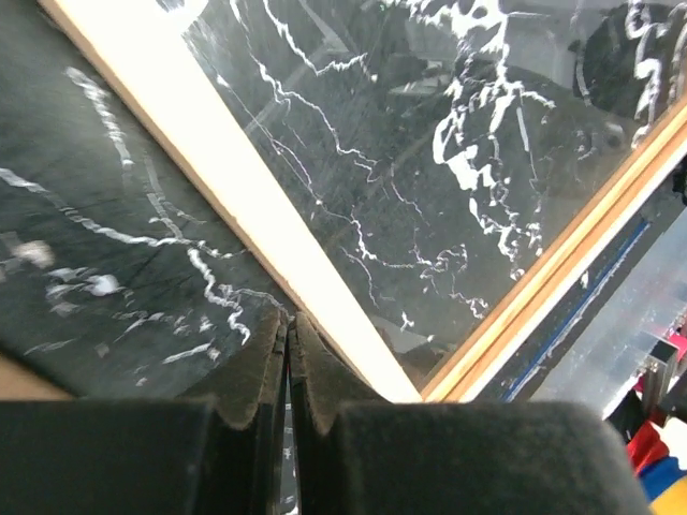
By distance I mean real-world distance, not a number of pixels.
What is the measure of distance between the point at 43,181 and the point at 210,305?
70 millimetres

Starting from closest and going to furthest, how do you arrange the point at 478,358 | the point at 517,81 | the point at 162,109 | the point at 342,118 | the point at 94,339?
the point at 162,109, the point at 94,339, the point at 342,118, the point at 517,81, the point at 478,358

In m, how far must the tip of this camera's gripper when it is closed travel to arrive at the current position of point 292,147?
0.056

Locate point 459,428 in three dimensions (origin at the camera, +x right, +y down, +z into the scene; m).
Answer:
(0.008, 0.012, 0.033)

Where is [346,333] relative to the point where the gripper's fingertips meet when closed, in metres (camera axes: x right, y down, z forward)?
(0.020, 0.016, 0.068)

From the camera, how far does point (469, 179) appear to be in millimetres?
232

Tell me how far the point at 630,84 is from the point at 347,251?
22.5 cm

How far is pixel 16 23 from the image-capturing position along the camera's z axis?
0.303ft

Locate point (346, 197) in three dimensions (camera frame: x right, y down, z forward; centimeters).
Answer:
(0.1, -2.3, 18.2)

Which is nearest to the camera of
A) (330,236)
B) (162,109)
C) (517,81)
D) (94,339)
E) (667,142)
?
(162,109)

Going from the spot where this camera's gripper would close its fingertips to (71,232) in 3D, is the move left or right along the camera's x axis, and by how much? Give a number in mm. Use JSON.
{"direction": "left", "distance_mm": 55}

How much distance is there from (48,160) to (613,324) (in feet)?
1.923

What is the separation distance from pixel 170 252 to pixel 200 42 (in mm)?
62

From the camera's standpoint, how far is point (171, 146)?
0.408 feet

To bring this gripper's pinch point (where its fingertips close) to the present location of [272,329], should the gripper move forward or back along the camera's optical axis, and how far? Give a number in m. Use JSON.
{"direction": "back", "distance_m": 0.028}

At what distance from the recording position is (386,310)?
0.237 m

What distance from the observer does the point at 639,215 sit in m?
0.423

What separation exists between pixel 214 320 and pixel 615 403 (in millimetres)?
860

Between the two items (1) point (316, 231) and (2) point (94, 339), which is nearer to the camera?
(2) point (94, 339)

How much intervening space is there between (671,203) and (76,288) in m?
0.518

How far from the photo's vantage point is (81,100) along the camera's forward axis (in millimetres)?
107

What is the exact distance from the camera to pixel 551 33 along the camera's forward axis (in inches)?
8.73

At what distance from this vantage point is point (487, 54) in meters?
0.200

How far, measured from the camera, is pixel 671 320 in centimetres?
77.4

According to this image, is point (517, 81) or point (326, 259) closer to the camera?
point (326, 259)

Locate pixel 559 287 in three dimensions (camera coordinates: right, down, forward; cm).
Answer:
(15.3, 2.1, 34.8)

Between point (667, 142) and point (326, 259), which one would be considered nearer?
point (326, 259)
